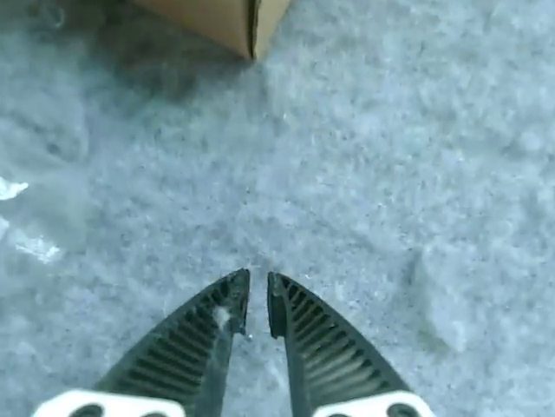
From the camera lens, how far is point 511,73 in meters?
0.147

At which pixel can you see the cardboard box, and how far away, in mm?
[217,16], 125 mm

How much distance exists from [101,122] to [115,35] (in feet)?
0.107

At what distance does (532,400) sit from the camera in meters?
0.133

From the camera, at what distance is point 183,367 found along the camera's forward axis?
8.6 cm

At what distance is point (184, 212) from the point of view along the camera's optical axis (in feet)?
0.442

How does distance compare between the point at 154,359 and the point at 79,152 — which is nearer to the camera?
the point at 154,359

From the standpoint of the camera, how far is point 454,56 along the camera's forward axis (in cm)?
14.7

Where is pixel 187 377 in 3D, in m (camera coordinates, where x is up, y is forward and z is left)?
(-0.036, 0.084, 0.021)

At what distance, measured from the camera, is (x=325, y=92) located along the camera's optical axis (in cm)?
14.2

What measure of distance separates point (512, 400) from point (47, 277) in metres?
0.161

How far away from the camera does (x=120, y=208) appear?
134 mm

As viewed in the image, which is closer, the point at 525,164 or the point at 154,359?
the point at 154,359

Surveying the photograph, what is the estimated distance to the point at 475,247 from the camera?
138mm

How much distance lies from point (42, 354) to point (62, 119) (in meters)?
0.079

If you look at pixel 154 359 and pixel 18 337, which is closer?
pixel 154 359

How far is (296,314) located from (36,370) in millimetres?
89

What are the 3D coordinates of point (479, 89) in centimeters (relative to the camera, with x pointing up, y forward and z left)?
(4.5, 14.6, -7.1)
